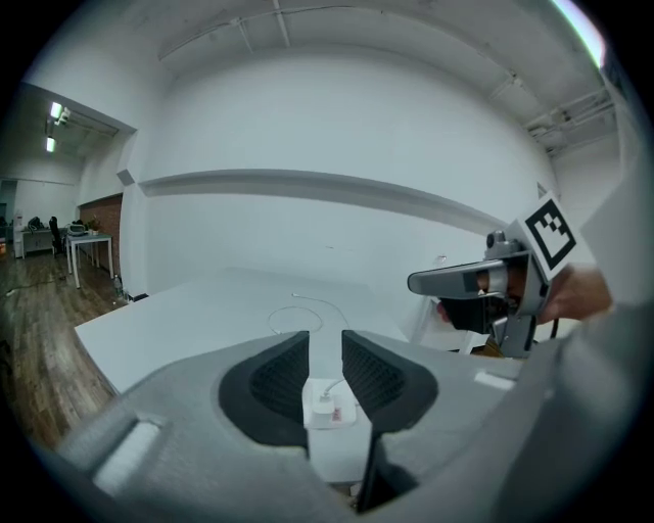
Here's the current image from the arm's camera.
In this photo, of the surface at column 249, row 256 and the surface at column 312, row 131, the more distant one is the surface at column 249, row 256.
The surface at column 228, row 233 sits 119.3 cm from the camera.
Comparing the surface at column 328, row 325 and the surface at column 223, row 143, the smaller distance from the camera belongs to the surface at column 328, row 325.
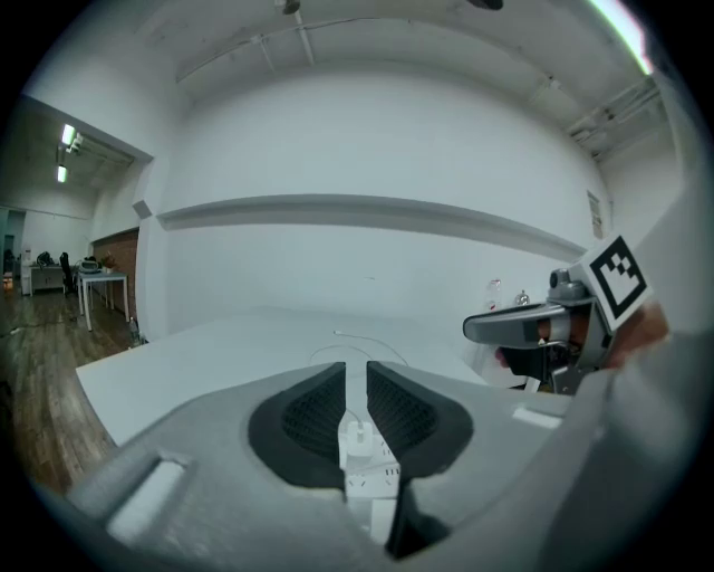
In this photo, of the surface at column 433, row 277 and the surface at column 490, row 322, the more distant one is the surface at column 433, row 277.
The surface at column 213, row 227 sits 121.7 cm from the camera.
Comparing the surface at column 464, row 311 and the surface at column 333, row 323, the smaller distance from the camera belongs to the surface at column 333, row 323.
